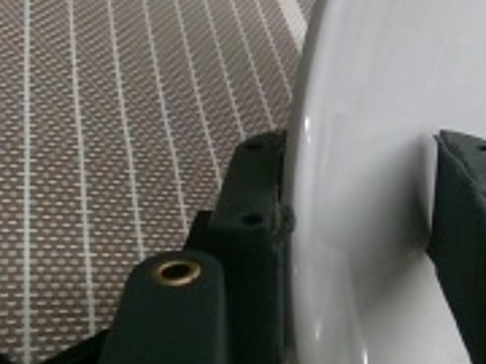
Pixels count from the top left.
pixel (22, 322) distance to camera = 12.6 centimeters
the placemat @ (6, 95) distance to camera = 15.9 centimeters
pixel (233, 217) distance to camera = 7.7 centimeters
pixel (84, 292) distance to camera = 13.5 centimeters
